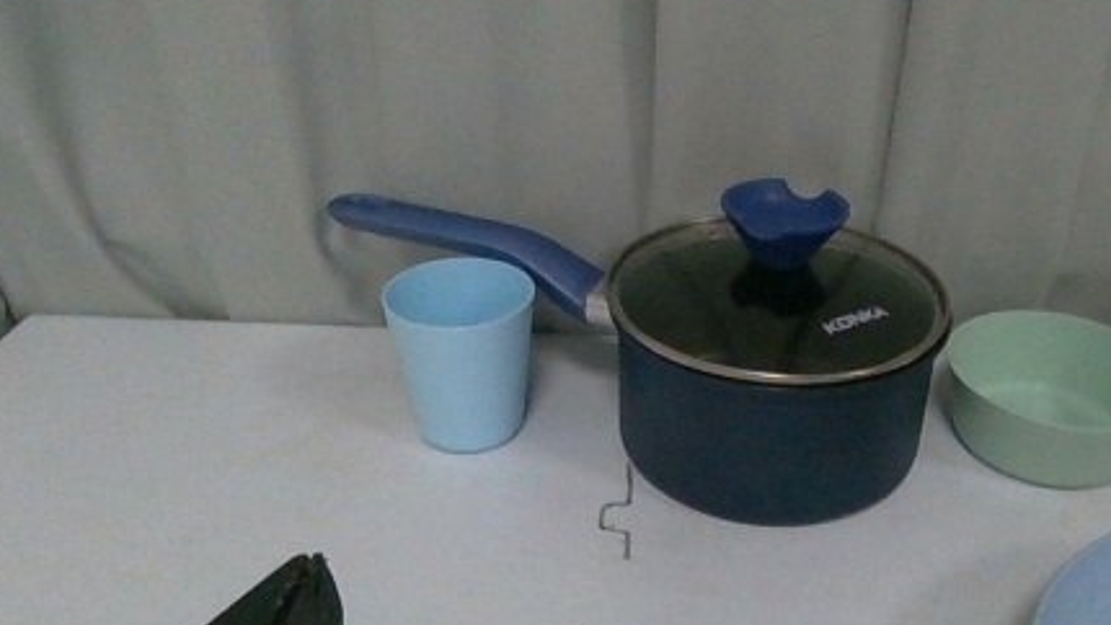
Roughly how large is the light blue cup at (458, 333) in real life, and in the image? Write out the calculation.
Real size ≈ 10.3 cm
Endpoints: (458, 259), (458, 450)
Apparent size = 450 - 259 = 191 px
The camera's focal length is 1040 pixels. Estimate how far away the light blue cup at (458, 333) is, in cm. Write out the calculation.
Depth = focal length * real size / apparent size = 1040 * 10.3 / 191 = 56.1 cm
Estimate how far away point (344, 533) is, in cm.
49.7
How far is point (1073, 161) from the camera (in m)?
0.554
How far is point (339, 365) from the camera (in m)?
0.624
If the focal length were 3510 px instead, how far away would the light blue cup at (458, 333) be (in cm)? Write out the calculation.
Depth = focal length * real size / apparent size = 3510 * 10.3 / 191 = 189.3 cm
